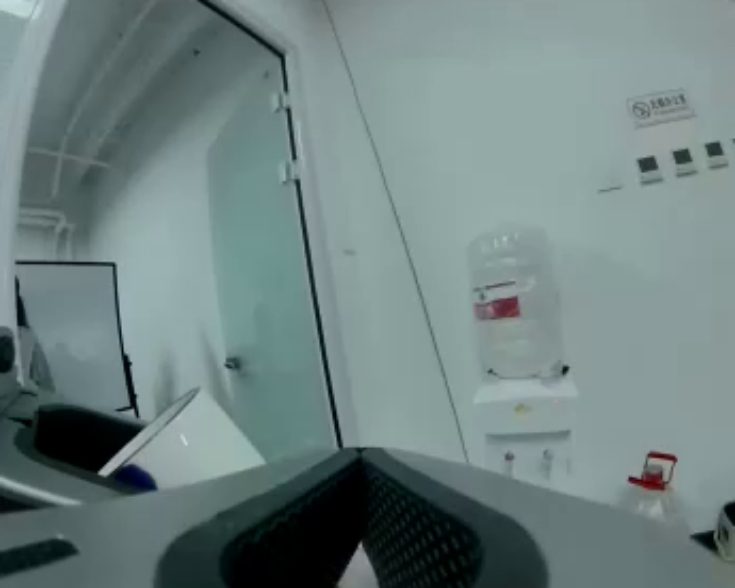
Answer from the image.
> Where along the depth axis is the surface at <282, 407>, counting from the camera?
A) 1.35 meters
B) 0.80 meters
A)
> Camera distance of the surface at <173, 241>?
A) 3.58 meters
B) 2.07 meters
B)
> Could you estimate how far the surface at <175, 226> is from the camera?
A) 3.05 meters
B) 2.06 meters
B)
